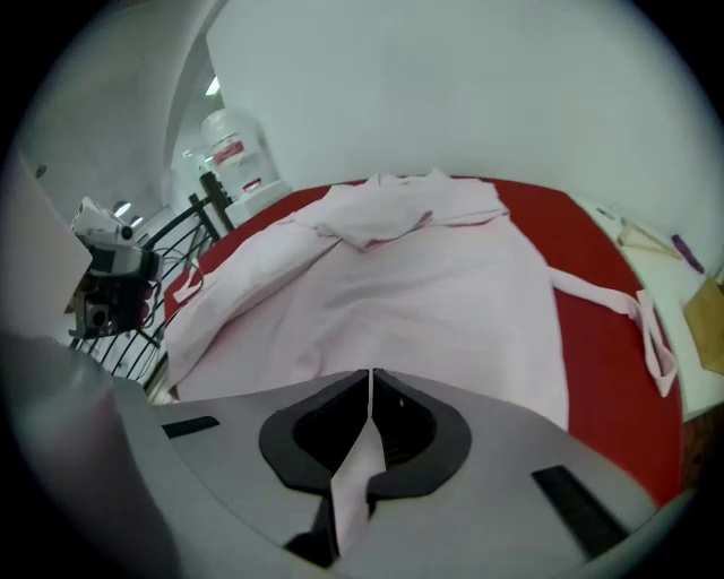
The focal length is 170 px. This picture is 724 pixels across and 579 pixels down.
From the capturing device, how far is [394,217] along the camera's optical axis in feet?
0.885

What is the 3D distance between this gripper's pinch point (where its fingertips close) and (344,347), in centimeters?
3.6

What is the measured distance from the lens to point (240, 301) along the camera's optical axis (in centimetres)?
21.9

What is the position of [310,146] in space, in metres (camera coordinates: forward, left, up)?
(0.620, 0.267, 0.635)

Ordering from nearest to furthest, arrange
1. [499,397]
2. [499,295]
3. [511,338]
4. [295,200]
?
[499,397] → [511,338] → [499,295] → [295,200]

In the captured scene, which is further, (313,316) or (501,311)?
(313,316)

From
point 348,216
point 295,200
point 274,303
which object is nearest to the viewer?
point 274,303

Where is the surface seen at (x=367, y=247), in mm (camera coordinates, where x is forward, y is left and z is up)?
(230, 3, 55)

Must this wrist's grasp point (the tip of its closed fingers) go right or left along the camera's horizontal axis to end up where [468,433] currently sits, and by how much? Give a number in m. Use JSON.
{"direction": "right", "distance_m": 0.042}

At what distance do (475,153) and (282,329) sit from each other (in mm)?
671

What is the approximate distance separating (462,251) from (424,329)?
0.113 meters

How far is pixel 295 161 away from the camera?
2.312 ft

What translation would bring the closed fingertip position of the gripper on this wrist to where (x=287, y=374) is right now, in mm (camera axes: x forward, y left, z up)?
(24, 64, -23)

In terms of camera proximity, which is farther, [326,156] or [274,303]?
[326,156]

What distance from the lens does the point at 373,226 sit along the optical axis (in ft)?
0.846

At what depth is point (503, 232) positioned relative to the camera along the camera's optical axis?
18.9 cm

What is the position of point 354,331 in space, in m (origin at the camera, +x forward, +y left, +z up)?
(0.149, 0.013, -0.040)

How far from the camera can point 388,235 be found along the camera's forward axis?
0.239 metres

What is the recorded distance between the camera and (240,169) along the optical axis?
2.001 ft

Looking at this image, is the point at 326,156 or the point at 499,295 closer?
the point at 499,295

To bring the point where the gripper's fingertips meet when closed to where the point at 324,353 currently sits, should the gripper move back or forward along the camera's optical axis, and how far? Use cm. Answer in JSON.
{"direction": "forward", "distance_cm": 3.3}

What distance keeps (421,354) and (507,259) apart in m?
0.136

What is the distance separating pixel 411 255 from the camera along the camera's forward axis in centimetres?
20.4

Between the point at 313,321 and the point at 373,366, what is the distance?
79mm

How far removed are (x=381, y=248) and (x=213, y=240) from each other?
8.575ft

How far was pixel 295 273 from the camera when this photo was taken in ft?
0.782

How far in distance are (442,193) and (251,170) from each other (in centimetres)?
89.8
